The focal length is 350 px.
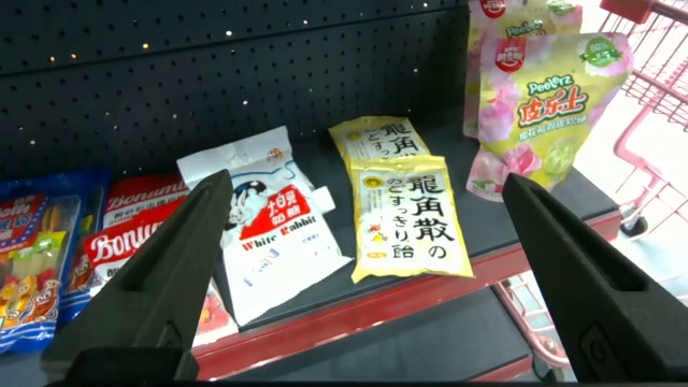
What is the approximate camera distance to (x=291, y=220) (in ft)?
1.309

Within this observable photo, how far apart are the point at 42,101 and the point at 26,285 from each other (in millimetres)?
207

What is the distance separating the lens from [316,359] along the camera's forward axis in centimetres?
70.1

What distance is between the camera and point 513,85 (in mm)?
386

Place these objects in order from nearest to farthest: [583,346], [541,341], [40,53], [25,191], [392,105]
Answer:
[583,346]
[40,53]
[25,191]
[392,105]
[541,341]

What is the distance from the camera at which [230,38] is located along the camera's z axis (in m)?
0.423

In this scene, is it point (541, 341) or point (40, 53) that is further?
point (541, 341)

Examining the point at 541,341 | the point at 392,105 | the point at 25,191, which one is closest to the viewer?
the point at 25,191

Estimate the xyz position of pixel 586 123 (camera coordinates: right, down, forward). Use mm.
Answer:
(288, -93, 416)

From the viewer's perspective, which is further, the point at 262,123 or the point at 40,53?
the point at 262,123

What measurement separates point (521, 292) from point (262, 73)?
0.719 m

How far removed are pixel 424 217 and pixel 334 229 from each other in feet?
0.356

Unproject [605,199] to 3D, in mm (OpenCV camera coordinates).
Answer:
(358, -3, 479)

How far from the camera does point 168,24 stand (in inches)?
15.37

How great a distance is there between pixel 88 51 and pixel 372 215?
0.366 metres

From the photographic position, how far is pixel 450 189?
18.01 inches

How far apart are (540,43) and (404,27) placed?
18.2 cm

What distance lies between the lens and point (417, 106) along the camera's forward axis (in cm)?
59.3

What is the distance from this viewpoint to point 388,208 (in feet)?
1.411

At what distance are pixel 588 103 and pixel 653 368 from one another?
42.8 centimetres

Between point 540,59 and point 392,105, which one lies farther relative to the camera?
point 392,105

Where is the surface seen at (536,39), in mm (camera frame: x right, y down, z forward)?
(210, -177, 381)

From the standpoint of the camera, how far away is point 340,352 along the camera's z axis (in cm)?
71.0
